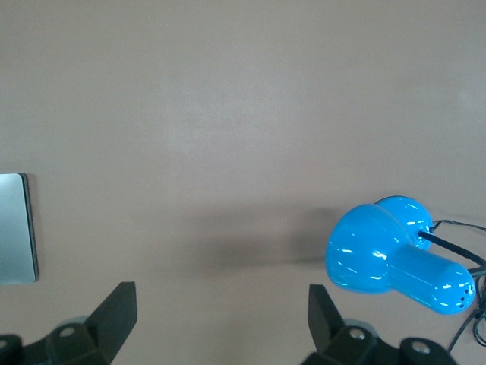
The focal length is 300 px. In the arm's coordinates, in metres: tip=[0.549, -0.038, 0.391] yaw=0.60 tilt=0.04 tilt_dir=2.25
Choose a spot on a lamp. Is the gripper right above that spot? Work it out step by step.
Lamp: pixel (377, 254)
Going straight down, the gripper lands at: (238, 200)
Error right in the picture ≈ 0.157 m
Error up in the picture ≈ -0.031 m
Picture right, in the arm's axes = (cos(yaw), sin(yaw)) = (cos(0.60), sin(0.60)) = (0.825, 0.565)
Picture up, in the arm's axes = (-sin(yaw), cos(yaw)) = (-0.565, 0.825)
Move = error right × picture right + error up × picture up = 0.157 × (0.825, 0.565) + (-0.031) × (-0.565, 0.825) = (0.147, 0.063) m
New position = tip + move = (0.549, -0.038) + (0.147, 0.063) = (0.696, 0.025) m
Distance to move = √(0.147² + 0.063²) = 0.160 m
Lined up (within 0.02 m)? 0.160 ≥ 0.02, so no
